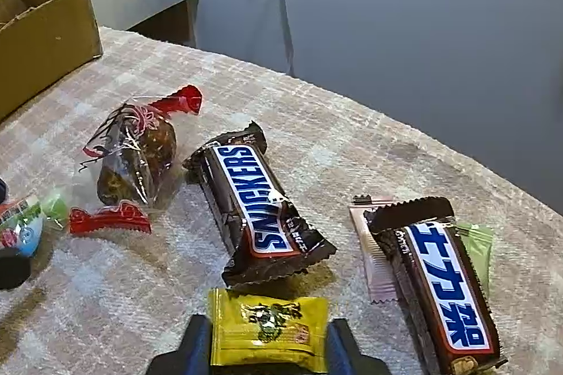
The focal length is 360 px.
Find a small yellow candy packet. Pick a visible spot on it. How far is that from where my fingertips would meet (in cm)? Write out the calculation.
Where the fingertips would meet: pixel (267, 335), depth ~ 12.9 cm
Small yellow candy packet: pixel (268, 332), depth ~ 11.8 cm
Forward = object depth - fingertip depth = 11.8 - 12.9 = -1.1 cm
Right of the fingertips ~ 0.0 cm
Down from the fingertips ~ -0.4 cm
Total distance = sqrt(forward**2 + right**2 + down**2) = sqrt((-1.1)**2 + 0.0**2 + (-0.4)**2) = 1.2 cm
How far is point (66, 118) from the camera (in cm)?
19.1
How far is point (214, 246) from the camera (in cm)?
14.5
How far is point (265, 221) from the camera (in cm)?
13.1
